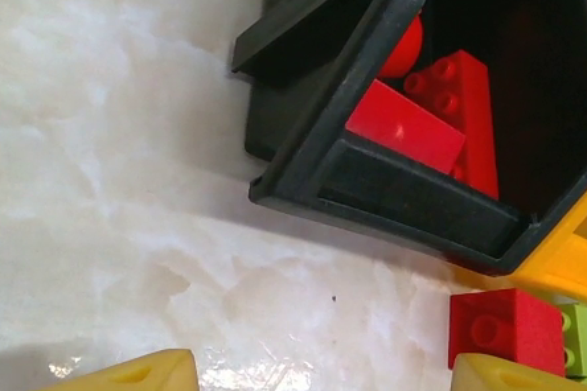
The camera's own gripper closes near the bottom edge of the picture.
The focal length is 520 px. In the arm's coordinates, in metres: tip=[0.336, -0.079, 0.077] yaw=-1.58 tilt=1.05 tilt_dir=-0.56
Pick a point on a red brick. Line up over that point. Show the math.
Red brick: at (505, 328)
Going straight down, the gripper lands at: (161, 381)
Offset right in the image ~ 0.130 m
Offset up in the image ~ 0.022 m
Image right, in the arm's axes = (cos(yaw), sin(yaw)) = (cos(-1.58), sin(-1.58)) = (-0.009, -1.000)
Image up, in the arm's axes = (-sin(yaw), cos(yaw)) = (1.000, -0.009)
Move = offset right * image right + offset up * image up = 0.130 * (-0.009, -1.000) + 0.022 * (1.000, -0.009) = (0.021, -0.130) m
Goal = tip + move = (0.336, -0.079) + (0.021, -0.130) = (0.357, -0.209) m
Length of the move = sqrt(0.021**2 + (-0.130)**2) = 0.132 m
Lined up already (within 0.02 m)? 0.132 >= 0.02, so no
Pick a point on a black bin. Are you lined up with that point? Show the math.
Black bin: at (343, 177)
Going straight down, the gripper lands at: (161, 381)
Offset right in the image ~ 0.029 m
Offset up in the image ~ 0.054 m
Image right, in the arm's axes = (cos(yaw), sin(yaw)) = (cos(-1.58), sin(-1.58)) = (-0.009, -1.000)
Image up, in the arm's axes = (-sin(yaw), cos(yaw)) = (1.000, -0.009)
Move = offset right * image right + offset up * image up = 0.029 * (-0.009, -1.000) + 0.054 * (1.000, -0.009) = (0.054, -0.029) m
Goal = tip + move = (0.336, -0.079) + (0.054, -0.029) = (0.390, -0.108) m
Length of the move = sqrt(0.054**2 + (-0.029)**2) = 0.061 m
Lined up (within 0.02 m)? 0.061 >= 0.02, so no
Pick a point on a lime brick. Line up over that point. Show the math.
Lime brick: at (586, 340)
Going straight down, the gripper lands at: (161, 381)
Offset right in the image ~ 0.189 m
Offset up in the image ~ 0.021 m
Image right, in the arm's axes = (cos(yaw), sin(yaw)) = (cos(-1.58), sin(-1.58)) = (-0.009, -1.000)
Image up, in the arm's axes = (-sin(yaw), cos(yaw)) = (1.000, -0.009)
Move = offset right * image right + offset up * image up = 0.189 * (-0.009, -1.000) + 0.021 * (1.000, -0.009) = (0.019, -0.189) m
Goal = tip + move = (0.336, -0.079) + (0.019, -0.189) = (0.355, -0.268) m
Length of the move = sqrt(0.019**2 + (-0.189)**2) = 0.190 m
Lined up already (within 0.02 m)? 0.190 >= 0.02, so no
